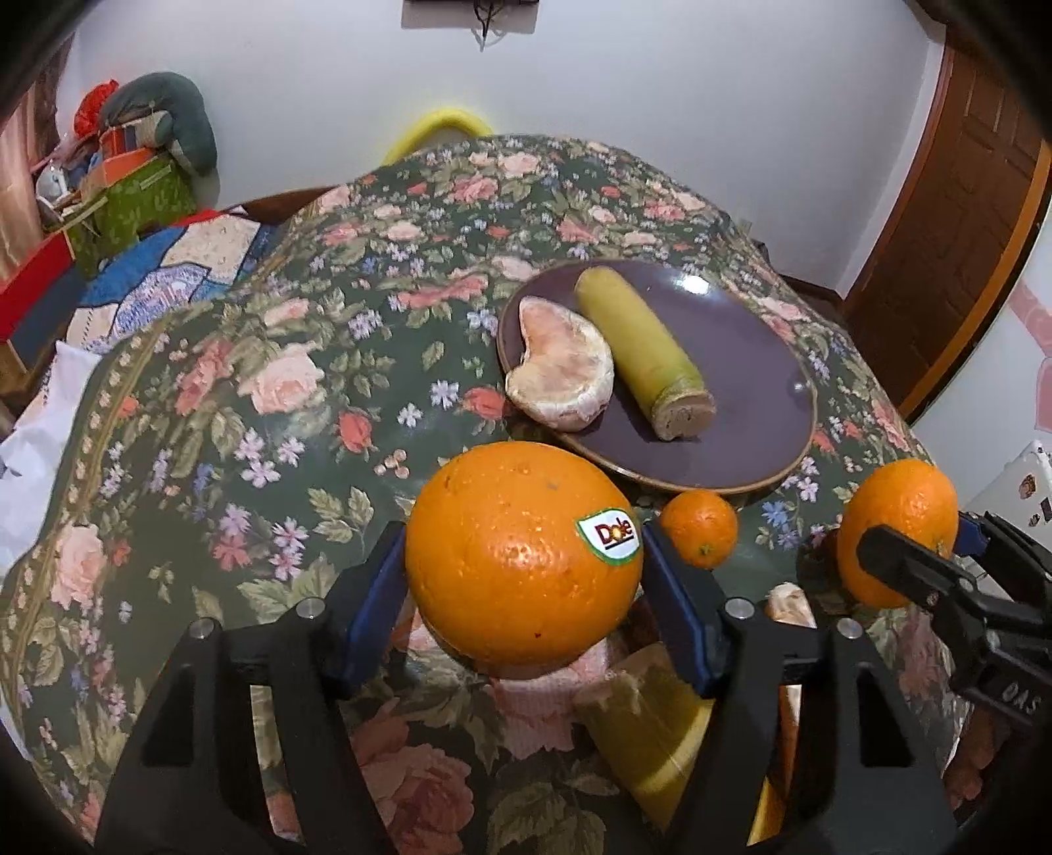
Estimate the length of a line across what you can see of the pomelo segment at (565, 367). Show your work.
Actual size ≈ 4.3 cm
Opposite edges: (522, 359), (613, 376)
Size in pixels = √((613 - 522)² + (376 - 359)²) = 93 px
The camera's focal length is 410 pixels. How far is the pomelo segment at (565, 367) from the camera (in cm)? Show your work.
Depth = focal length × actual size / size in pixels = 410 × 4.3 / 93 = 19.0 cm
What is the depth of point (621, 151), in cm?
54.9
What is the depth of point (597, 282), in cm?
22.3
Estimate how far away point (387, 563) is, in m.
0.091
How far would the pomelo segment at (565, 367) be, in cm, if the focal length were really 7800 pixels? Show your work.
Depth = focal length × actual size / size in pixels = 7800 × 4.3 / 93 = 360.6 cm
